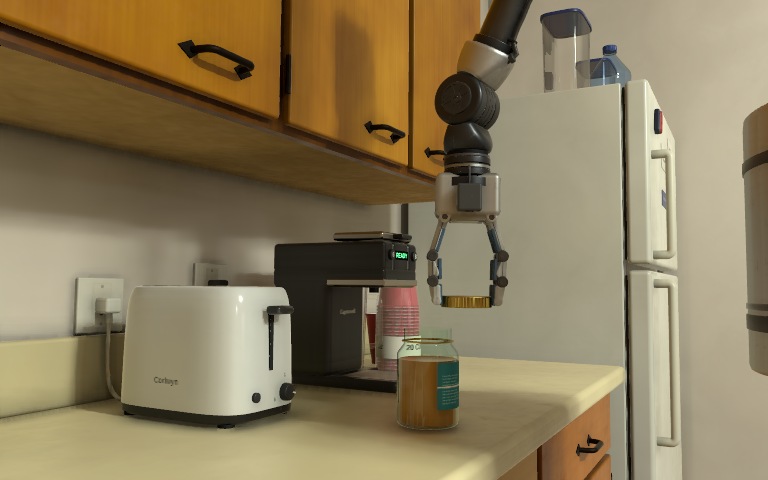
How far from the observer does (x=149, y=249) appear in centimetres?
111.8

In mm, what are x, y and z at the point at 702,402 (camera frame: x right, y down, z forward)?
(1066, 544, 2228)

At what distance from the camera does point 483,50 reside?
2.857 feet

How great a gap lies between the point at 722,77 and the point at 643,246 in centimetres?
101.3

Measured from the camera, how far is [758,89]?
2.210 metres

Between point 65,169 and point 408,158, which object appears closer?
point 65,169

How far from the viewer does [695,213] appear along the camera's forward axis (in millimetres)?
2276

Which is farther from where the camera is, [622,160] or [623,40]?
[623,40]

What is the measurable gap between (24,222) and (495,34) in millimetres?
693

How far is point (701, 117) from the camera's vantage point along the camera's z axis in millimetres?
2286

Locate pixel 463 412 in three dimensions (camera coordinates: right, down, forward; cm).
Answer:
(11.3, 24.5, 94.3)

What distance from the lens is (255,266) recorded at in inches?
53.54

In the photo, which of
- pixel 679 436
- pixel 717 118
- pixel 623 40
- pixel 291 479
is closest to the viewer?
pixel 291 479

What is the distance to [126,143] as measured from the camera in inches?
40.24

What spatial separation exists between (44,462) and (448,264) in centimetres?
130.3

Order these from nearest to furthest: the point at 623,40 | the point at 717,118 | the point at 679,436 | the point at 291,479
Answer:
the point at 291,479
the point at 679,436
the point at 717,118
the point at 623,40

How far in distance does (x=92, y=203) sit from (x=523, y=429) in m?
0.713

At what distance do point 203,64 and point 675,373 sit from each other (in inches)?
52.07

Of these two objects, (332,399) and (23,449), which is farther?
(332,399)

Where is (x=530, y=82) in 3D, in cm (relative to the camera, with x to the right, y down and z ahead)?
(56.9, -61.1, 258.2)

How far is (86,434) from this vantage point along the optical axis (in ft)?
2.577

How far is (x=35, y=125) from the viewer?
911 millimetres

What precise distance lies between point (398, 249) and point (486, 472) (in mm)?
531
